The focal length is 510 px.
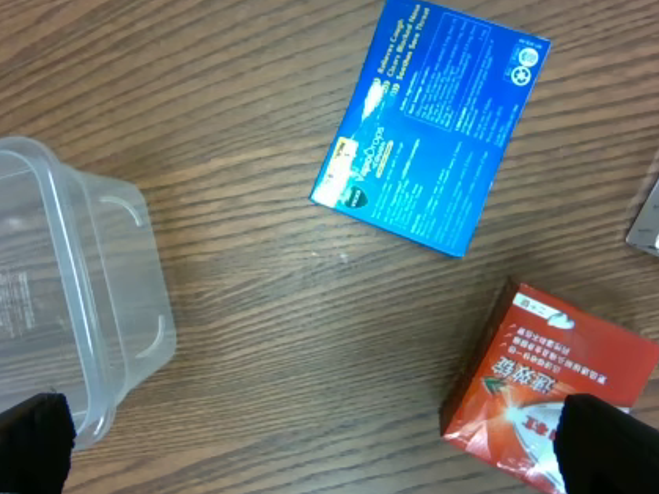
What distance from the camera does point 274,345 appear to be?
29.6 centimetres

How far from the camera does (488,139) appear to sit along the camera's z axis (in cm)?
24.7

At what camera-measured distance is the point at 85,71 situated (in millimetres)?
304

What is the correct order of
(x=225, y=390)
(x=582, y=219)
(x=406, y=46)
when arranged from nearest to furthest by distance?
(x=406, y=46) < (x=582, y=219) < (x=225, y=390)

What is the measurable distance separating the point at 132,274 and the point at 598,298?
0.23m

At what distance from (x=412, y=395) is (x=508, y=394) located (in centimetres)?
5.6

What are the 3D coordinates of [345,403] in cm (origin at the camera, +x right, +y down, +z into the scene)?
(0.8, 8.9, 29.2)

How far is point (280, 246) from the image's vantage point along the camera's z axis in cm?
29.3

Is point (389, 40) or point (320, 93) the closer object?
point (389, 40)

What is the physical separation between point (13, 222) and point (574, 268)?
33.4cm

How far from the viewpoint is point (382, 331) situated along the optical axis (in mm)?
287

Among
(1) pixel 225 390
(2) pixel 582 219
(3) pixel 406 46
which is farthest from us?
(1) pixel 225 390

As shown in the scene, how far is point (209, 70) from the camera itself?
294 millimetres

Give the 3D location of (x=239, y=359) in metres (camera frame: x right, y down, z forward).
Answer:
(-0.053, 0.066, 0.299)

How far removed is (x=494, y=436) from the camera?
0.25m

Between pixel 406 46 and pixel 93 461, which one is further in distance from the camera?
pixel 93 461

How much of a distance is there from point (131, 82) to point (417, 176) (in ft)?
0.60

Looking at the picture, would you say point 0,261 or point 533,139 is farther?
point 0,261

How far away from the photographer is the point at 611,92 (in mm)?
266

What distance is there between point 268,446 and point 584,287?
196mm

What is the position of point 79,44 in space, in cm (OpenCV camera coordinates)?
(-15.4, -12.5, 30.3)

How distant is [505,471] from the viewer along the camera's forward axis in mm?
265

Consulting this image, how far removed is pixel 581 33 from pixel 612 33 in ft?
0.05
